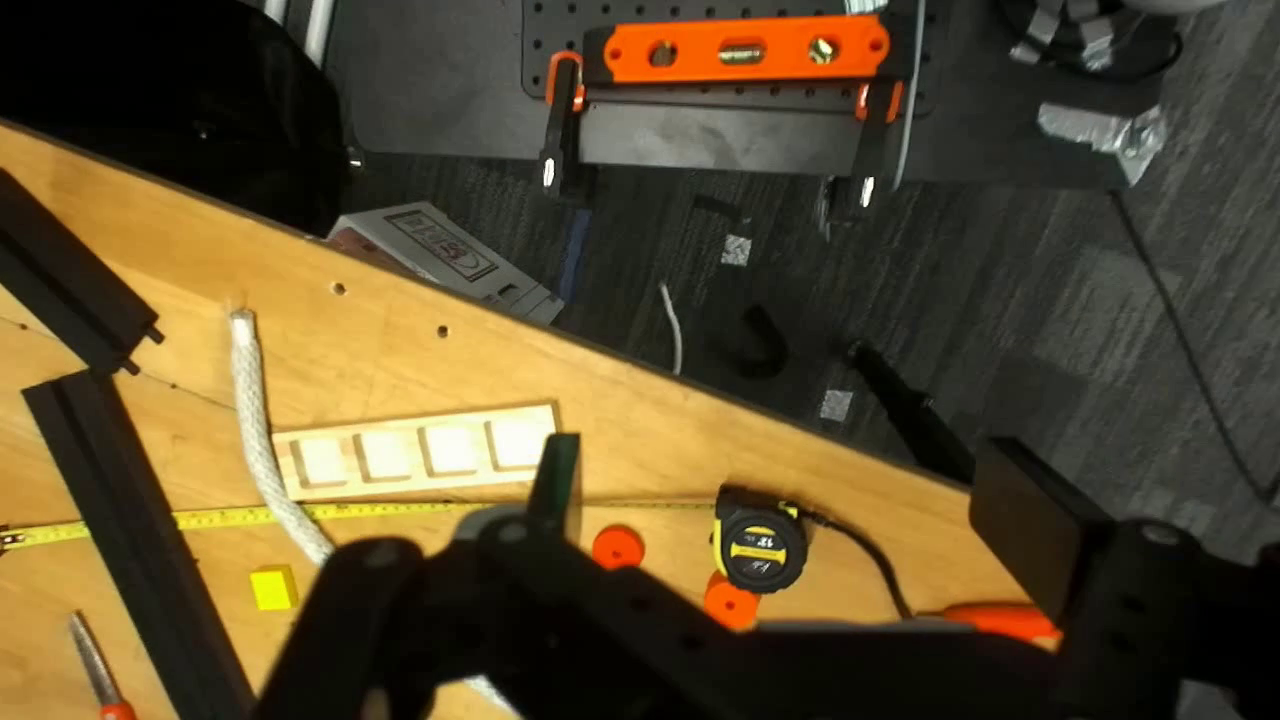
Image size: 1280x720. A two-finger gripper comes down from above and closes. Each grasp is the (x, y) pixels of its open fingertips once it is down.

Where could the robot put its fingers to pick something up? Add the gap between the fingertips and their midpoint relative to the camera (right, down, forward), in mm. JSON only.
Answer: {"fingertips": [[709, 537], [815, 538]], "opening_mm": 73, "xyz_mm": [83, 120, 509]}

